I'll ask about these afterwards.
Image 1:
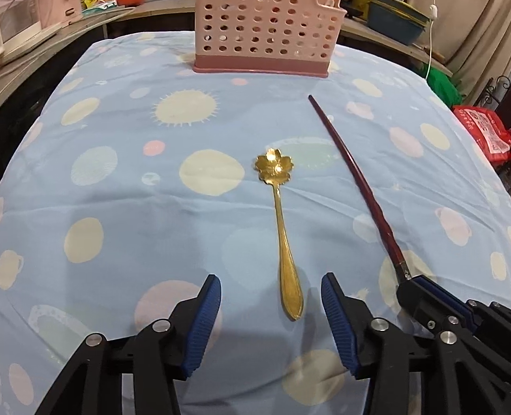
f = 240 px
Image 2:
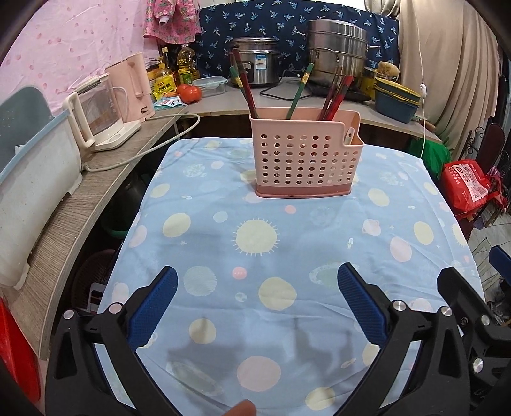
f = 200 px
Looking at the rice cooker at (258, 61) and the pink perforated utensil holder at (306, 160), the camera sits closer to the pink perforated utensil holder.
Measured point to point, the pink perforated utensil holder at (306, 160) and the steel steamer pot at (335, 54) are 635 mm apart.
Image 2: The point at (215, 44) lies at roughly 851 mm from the camera.
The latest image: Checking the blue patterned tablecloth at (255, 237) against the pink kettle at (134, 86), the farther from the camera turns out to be the pink kettle.
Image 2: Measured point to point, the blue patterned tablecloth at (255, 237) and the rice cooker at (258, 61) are 800 mm apart.
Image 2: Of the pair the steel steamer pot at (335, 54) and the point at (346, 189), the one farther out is the steel steamer pot at (335, 54).
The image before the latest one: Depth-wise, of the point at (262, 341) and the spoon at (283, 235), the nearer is the point at (262, 341).
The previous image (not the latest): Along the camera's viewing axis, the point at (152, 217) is 151 mm out.
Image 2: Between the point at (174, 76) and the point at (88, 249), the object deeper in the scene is the point at (174, 76).
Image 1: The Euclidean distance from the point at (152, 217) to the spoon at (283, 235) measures 88 mm.
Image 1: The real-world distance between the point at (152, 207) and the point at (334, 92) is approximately 249 mm.
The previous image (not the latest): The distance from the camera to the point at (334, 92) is 270 mm.
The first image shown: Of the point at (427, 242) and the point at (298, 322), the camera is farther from the point at (427, 242).
